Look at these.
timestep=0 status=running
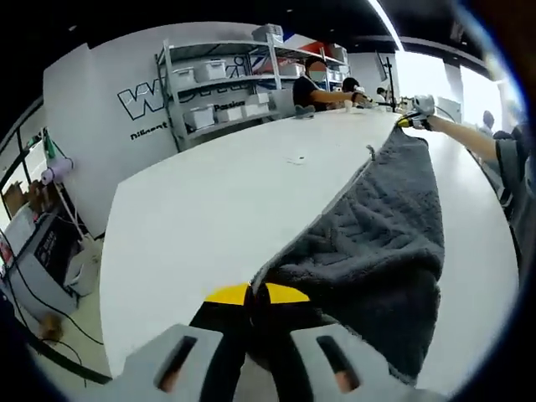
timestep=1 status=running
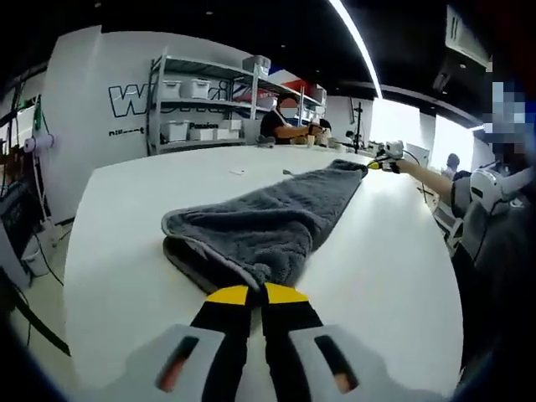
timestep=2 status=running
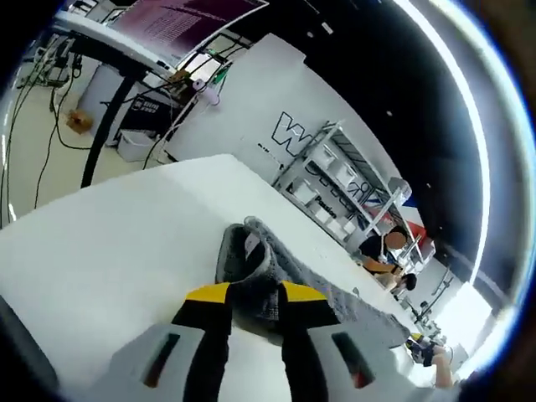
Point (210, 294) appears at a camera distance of 0.09 m.
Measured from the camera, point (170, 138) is 2.33 m away.
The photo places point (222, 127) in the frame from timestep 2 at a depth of 2.38 m.
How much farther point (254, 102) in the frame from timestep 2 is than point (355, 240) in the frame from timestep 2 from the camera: 0.60 m.
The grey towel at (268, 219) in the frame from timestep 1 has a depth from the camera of 0.22 m.
